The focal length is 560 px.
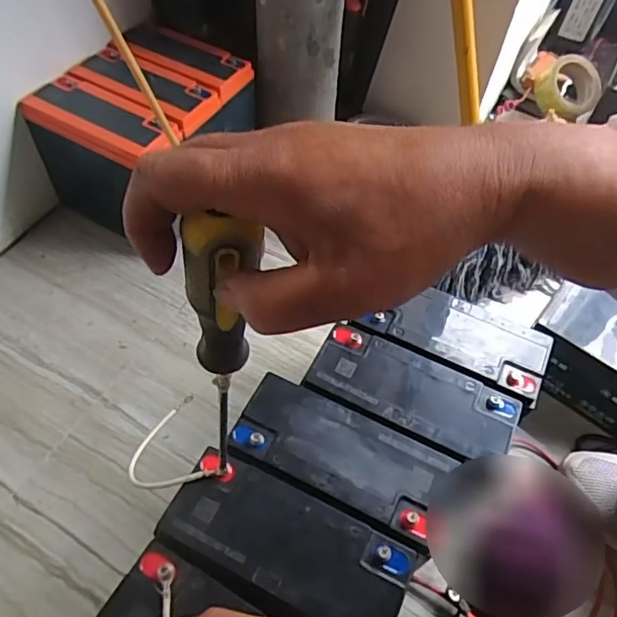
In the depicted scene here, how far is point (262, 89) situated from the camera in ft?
2.682

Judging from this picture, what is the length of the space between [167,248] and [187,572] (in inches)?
10.26

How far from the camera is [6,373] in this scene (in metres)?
0.646

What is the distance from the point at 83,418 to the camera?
619 mm

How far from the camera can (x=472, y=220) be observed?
0.629ft

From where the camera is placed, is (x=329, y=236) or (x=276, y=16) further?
(x=276, y=16)

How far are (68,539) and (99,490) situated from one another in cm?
5.2

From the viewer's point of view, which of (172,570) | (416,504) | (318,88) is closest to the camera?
(172,570)

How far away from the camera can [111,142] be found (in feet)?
2.099

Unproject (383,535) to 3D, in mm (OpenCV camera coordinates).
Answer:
(54, 163, 400)

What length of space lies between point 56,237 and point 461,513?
24.62 inches

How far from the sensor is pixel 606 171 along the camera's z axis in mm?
198

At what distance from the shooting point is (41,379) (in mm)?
644

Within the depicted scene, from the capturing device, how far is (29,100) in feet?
2.180

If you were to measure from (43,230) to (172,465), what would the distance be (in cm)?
40.7

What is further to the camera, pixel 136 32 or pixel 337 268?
pixel 136 32

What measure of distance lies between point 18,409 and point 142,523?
0.201 m

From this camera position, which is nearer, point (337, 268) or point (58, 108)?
point (337, 268)

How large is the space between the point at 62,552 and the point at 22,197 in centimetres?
46.4

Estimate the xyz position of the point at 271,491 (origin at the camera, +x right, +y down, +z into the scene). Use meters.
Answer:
(-0.027, 0.136, 0.412)

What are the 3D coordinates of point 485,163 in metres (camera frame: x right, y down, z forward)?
(0.062, -0.051, 0.194)

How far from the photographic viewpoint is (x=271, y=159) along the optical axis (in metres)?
0.193

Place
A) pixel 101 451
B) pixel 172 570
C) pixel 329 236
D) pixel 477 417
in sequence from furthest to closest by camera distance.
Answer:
pixel 101 451 > pixel 477 417 > pixel 172 570 > pixel 329 236
